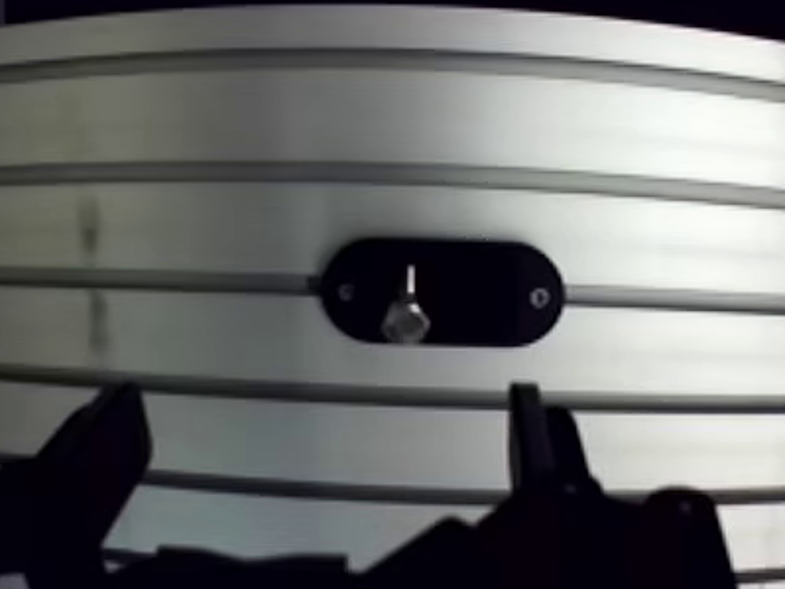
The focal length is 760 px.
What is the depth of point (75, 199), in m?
0.318
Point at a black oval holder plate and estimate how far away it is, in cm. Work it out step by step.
Pixel: (490, 296)
Endpoints: (319, 289), (565, 296)
Span in pixels = sqrt((565 - 319)^2 + (296 - 289)^2) = 246 px
True span: about 10.5 cm
Depth = focal length * true span / span in pixels = 760 * 10.5 / 246 = 32.4 cm
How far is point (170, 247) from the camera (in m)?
0.324
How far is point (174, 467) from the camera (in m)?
0.349
